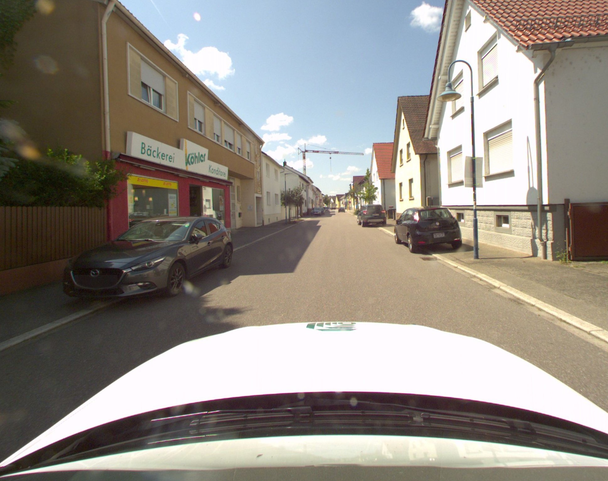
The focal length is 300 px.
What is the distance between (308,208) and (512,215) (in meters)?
51.8

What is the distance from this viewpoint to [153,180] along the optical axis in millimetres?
11247

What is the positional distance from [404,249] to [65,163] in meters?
9.70

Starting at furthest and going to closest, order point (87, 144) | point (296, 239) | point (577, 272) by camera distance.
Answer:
point (296, 239) → point (87, 144) → point (577, 272)

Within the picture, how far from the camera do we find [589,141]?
659 centimetres

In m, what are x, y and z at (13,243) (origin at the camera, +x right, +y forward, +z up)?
(-5.68, 6.49, -0.02)

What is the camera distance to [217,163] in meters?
16.5

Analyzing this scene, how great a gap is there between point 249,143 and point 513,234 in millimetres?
20215

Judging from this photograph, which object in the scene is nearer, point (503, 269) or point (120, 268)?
point (120, 268)

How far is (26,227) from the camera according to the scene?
6.75m

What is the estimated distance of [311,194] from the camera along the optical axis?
69247 millimetres

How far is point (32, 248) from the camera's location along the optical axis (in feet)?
22.6

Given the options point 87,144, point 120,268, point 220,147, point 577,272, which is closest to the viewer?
point 120,268

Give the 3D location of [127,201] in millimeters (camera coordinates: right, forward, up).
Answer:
(-5447, 9840, 1227)

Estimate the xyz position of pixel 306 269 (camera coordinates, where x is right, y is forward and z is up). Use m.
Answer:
(0.09, 7.63, -0.68)

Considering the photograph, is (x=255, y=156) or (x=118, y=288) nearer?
(x=118, y=288)

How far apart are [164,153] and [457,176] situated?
12.0 meters

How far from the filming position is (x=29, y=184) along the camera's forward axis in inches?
271

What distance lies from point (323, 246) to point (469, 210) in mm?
5952

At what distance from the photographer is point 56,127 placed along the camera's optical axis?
28.9 ft

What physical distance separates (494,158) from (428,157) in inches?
366

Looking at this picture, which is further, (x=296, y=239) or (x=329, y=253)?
(x=296, y=239)

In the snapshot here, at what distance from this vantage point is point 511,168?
8.53 meters
